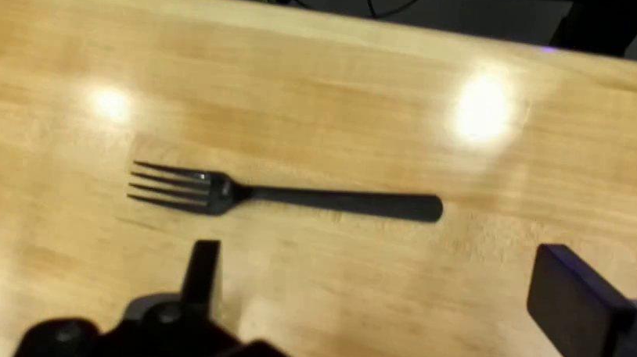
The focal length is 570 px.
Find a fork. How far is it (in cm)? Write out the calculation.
Location: (208, 193)
Edge pixels: (130, 183), (439, 218)
Size in pixels = sqrt((439 - 130)^2 + (218 - 183)^2) = 311 px
Physical size ≈ 16.7 cm
Distance from the camera = focal length * physical size / size in pixels = 570 * 16.7 / 311 = 30.6 cm
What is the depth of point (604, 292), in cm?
12.9
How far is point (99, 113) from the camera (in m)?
0.34
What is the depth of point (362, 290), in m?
0.28
